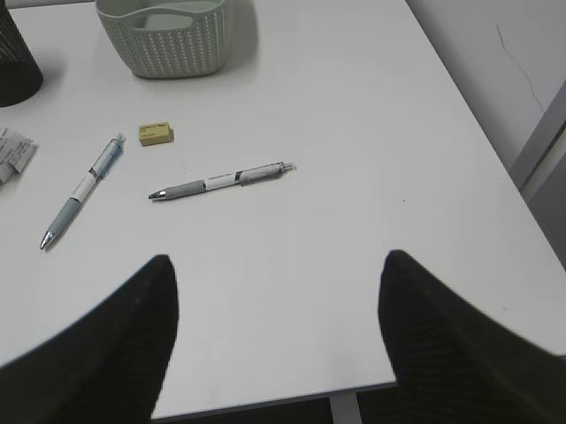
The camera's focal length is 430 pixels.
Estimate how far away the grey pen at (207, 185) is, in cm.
42.4
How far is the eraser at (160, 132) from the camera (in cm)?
44.2
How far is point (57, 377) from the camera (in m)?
0.067
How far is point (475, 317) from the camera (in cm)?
8.5
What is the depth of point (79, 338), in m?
0.079
